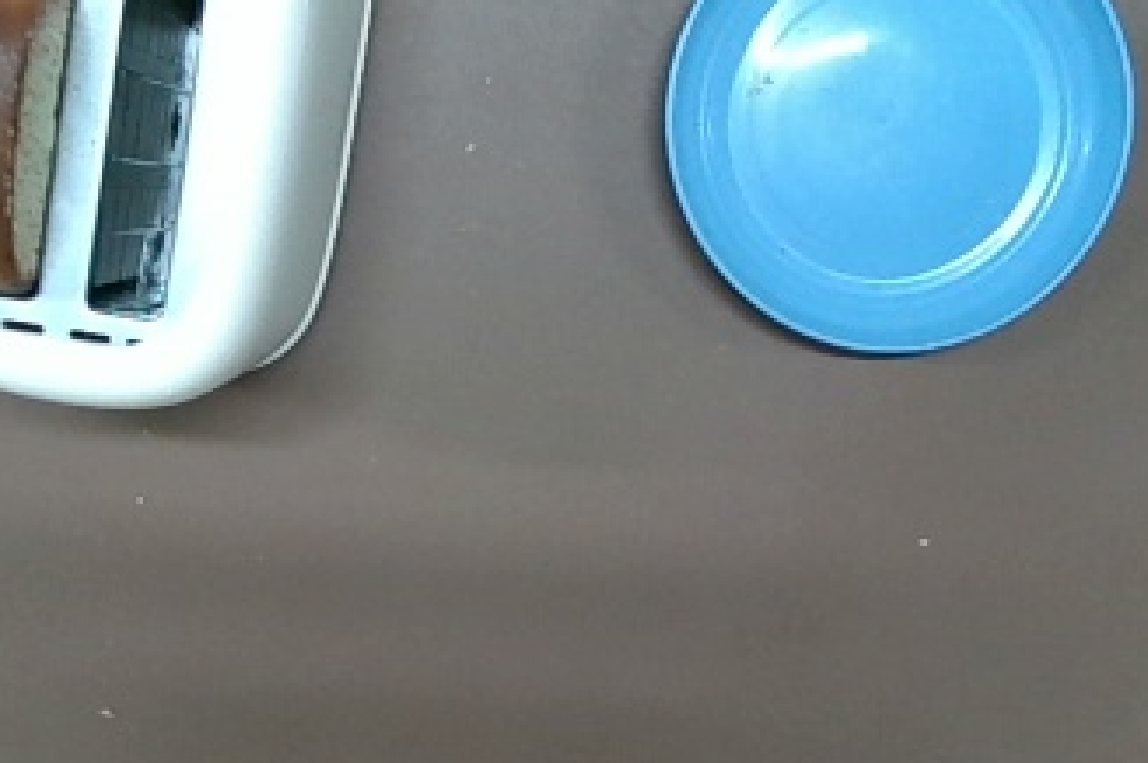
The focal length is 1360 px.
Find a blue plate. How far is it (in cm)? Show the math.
Position in the image: (901, 68)
Edges: (666, 115), (1132, 115)
Apparent span = 1132 − 666 = 466 px
Actual span ≈ 19.7 cm
Distance = focal length × actual span / apparent span = 1360 × 19.7 / 466 = 57.5 cm
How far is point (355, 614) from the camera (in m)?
0.619
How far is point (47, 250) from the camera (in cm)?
43.7
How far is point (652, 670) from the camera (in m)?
0.624
